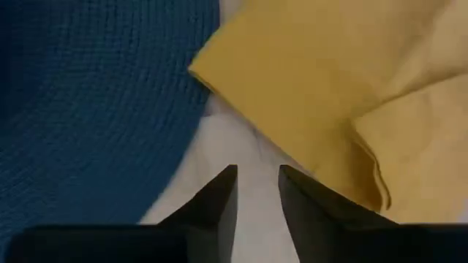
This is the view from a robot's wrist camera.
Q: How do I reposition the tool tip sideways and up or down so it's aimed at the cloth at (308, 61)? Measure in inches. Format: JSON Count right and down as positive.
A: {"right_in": 1.5, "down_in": -1.8}
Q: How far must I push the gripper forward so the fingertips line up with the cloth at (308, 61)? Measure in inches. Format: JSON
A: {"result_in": 2.9}
